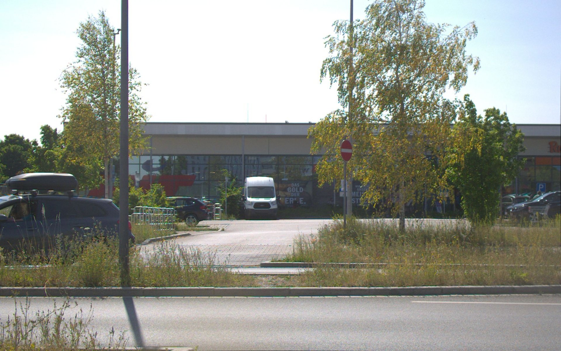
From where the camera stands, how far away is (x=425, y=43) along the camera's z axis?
1110 inches

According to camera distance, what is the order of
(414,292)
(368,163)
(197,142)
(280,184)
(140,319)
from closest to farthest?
1. (140,319)
2. (414,292)
3. (368,163)
4. (280,184)
5. (197,142)

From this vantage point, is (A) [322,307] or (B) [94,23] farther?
(B) [94,23]

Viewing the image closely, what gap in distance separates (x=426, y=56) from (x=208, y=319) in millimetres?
18961

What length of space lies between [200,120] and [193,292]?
2205 inches

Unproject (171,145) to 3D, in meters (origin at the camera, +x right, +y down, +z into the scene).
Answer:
(-7.90, -1.96, 74.01)

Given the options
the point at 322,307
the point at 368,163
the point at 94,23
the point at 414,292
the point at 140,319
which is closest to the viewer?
the point at 140,319

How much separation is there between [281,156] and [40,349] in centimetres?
6583

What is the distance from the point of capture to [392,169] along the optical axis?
27658 millimetres

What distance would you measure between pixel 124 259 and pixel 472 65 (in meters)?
16.6

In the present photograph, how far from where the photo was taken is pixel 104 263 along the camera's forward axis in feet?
46.8

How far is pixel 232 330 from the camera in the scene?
11.0 meters

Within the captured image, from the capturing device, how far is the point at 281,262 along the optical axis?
20295 millimetres

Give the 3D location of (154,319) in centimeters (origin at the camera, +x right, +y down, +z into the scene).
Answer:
(-146, 172, 1173)

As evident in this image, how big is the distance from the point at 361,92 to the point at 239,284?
1557 centimetres

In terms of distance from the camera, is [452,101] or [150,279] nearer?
[150,279]

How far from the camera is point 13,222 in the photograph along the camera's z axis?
60.0 feet

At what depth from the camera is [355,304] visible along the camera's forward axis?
1308 centimetres

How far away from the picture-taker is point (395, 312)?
1229cm

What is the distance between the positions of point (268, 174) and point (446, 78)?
152 feet

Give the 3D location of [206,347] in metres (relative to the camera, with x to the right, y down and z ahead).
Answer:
(-0.72, 1.74, 10.00)

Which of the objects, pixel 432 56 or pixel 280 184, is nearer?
pixel 432 56

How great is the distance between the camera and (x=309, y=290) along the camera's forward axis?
547 inches
